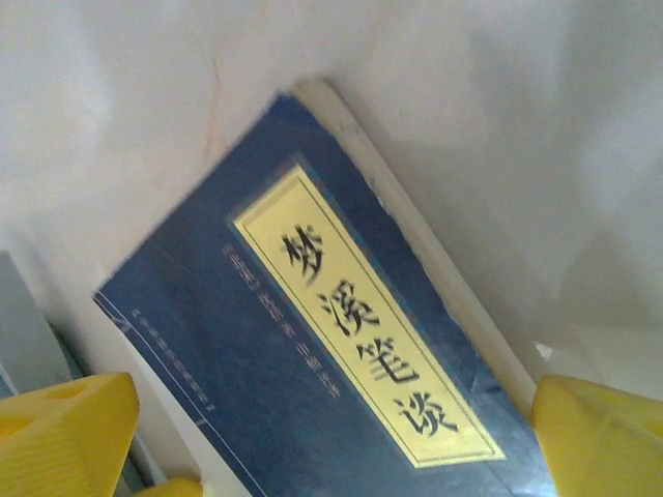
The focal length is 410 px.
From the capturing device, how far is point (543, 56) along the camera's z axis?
80 mm

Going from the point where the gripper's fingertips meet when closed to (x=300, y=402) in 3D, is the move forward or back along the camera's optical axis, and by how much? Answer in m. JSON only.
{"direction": "forward", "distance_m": 0.034}

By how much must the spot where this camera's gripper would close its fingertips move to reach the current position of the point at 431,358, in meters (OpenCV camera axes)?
(0.024, -0.006, 0.008)

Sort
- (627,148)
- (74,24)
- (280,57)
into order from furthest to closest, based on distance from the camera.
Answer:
(74,24) → (280,57) → (627,148)

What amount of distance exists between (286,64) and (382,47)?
2.5 centimetres

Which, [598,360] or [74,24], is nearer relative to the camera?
[598,360]

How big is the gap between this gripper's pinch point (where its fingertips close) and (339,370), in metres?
0.022

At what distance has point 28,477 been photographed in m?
0.063

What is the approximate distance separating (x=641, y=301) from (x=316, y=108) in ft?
0.276

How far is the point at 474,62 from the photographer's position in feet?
0.278

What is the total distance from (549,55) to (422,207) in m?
0.041

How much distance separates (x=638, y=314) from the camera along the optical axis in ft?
0.296

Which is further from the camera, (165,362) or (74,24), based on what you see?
(165,362)

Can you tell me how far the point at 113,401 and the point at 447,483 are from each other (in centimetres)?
9.2

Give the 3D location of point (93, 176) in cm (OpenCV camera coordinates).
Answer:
(-8.5, -2.6, 14.5)

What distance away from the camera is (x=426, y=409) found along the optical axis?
10.9cm

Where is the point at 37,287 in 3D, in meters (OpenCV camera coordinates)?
(-0.138, 0.018, 0.191)

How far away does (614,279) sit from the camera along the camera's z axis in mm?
90

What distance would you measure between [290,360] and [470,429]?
0.174 ft

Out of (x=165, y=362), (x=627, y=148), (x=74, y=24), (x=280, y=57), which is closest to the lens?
(x=627, y=148)

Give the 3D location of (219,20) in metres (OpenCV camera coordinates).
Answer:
(-0.028, -0.059, 0.104)

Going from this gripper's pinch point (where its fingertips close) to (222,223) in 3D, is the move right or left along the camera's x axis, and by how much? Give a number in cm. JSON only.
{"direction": "left", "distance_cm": 3.1}

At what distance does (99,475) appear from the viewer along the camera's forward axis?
0.267ft

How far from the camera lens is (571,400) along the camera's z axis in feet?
0.264

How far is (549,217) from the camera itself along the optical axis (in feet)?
0.296
